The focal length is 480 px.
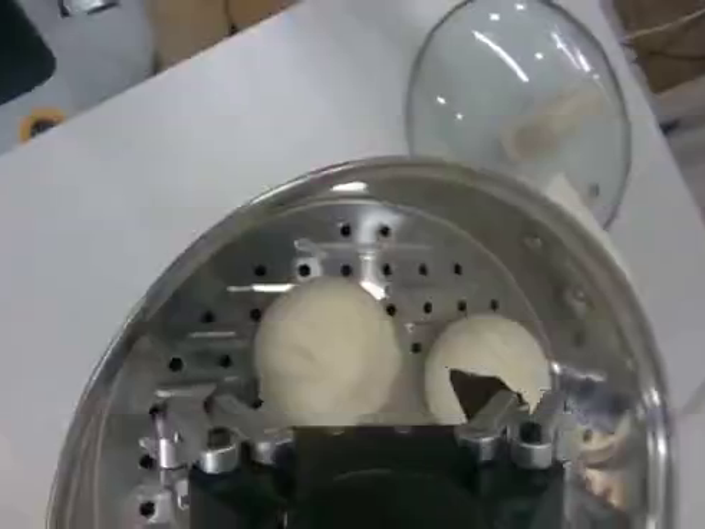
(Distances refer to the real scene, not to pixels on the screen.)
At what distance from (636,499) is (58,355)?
392mm

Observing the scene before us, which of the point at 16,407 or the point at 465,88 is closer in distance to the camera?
the point at 16,407

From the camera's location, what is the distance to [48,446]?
0.338 m

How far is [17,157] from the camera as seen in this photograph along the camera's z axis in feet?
1.129

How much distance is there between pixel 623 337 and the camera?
26.8 centimetres

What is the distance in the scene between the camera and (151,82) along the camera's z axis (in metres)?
0.386

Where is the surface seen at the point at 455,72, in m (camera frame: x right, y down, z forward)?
(0.107, -0.198, 0.499)

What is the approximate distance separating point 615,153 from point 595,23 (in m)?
0.160

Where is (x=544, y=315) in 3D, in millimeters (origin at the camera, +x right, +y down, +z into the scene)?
(116, 31, 289)

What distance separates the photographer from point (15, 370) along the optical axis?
1.094ft

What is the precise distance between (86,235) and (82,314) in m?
0.060

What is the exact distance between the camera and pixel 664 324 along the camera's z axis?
57.2 centimetres

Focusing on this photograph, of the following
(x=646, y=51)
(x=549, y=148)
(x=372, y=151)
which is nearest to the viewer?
(x=372, y=151)

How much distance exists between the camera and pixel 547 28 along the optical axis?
54.4 cm

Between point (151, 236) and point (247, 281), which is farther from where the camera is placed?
point (151, 236)

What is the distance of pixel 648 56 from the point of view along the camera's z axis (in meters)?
1.333

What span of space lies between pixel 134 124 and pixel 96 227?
0.088 m

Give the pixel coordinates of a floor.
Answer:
(195, 29)
